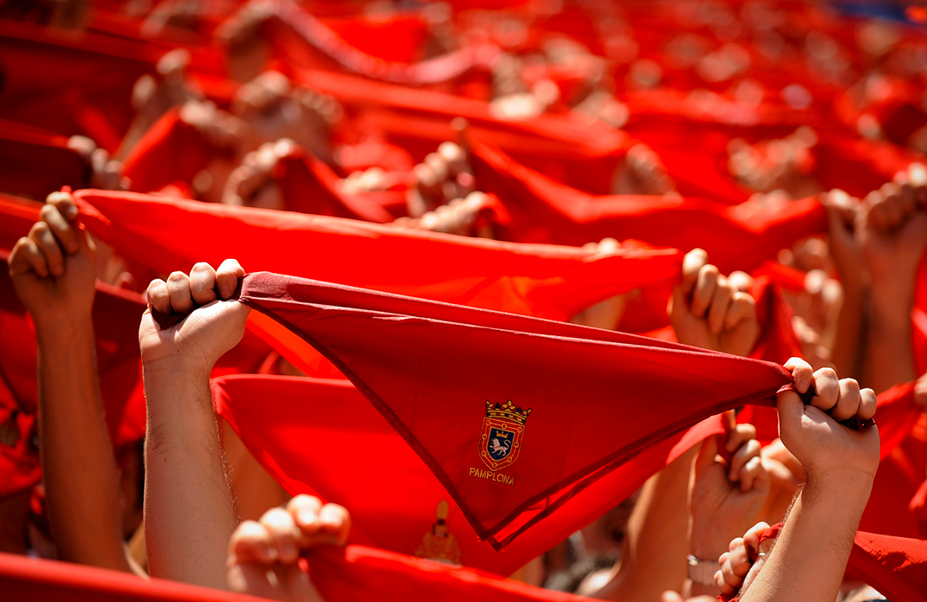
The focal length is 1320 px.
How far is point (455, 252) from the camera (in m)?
1.34
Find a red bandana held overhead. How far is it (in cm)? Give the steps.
Location: (366, 255)
Opposite edges: (83, 218), (672, 283)
Apparent span = √((672 − 83)² + (283 − 218)²) = 593 px
Physical span ≈ 59.7 cm
Depth = focal length × physical span / apparent span = 1320 × 59.7 / 593 = 132.9 cm
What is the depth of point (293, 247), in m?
1.31
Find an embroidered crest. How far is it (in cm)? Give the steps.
Location: (502, 435)
Opposite edges: (493, 469), (510, 399)
Apparent span = √((510 − 493)² + (469 − 399)²) = 72 px
Physical span ≈ 6.3 cm
Depth = focal length × physical span / apparent span = 1320 × 6.3 / 72 = 115.5 cm
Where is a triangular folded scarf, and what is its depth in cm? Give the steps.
Location: (511, 391)
Opposite edges: (240, 299), (770, 403)
Apparent span = √((770 − 240)² + (403 − 299)²) = 540 px
Physical span ≈ 46.7 cm
Depth = focal length × physical span / apparent span = 1320 × 46.7 / 540 = 114.2 cm
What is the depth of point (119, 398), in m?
1.43
